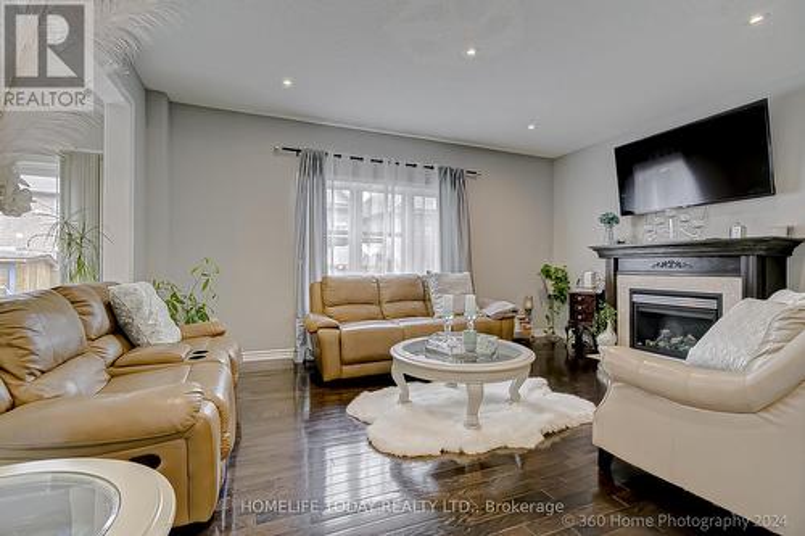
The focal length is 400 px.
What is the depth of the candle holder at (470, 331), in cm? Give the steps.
Endpoints: (469, 314), (469, 353)
True size ≈ 27.8 cm
Apparent size = 353 - 314 = 39 px
Distance from the camera = focal length × true size / apparent size = 400 × 27.8 / 39 = 285.1 cm
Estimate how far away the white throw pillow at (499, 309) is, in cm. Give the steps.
Endpoints: (481, 312), (517, 308)
True size ≈ 37.7 cm
Apparent size = √((517 - 481)² + (312 - 308)²) = 36 px
Distance from the camera = focal length × true size / apparent size = 400 × 37.7 / 36 = 418.9 cm
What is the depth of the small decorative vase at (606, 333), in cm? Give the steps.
Endpoints: (608, 321), (608, 346)
True size ≈ 27.0 cm
Apparent size = 346 - 321 = 25 px
Distance from the camera = focal length × true size / apparent size = 400 × 27.0 / 25 = 432.0 cm
